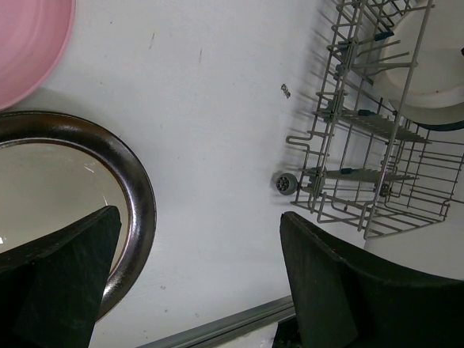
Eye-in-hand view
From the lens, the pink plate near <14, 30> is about 23.5 centimetres away.
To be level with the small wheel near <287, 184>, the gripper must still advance 22.4 centimetres.
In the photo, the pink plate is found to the left of the gripper.
